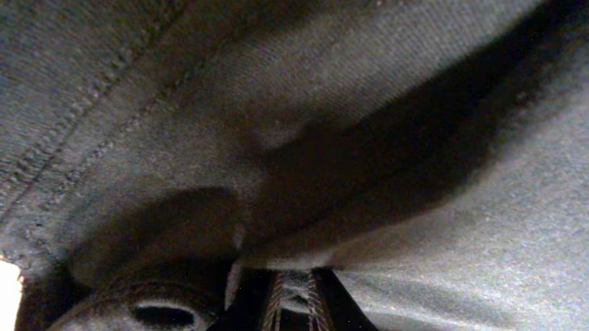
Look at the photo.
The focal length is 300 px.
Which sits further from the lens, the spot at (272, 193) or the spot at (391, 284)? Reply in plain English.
Ranking the spot at (391, 284) and the spot at (272, 193) by depth, the farther comes out as the spot at (391, 284).

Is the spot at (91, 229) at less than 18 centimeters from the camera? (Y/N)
Y

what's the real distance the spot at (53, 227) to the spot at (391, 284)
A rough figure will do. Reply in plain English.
The 3D distance between the spot at (53, 227) and the spot at (391, 284) comes to 10 centimeters.

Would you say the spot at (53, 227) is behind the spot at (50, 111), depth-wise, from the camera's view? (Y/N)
Y

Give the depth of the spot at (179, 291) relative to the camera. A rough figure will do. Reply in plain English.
Relative to the camera, the spot at (179, 291) sits at a depth of 9 centimeters.

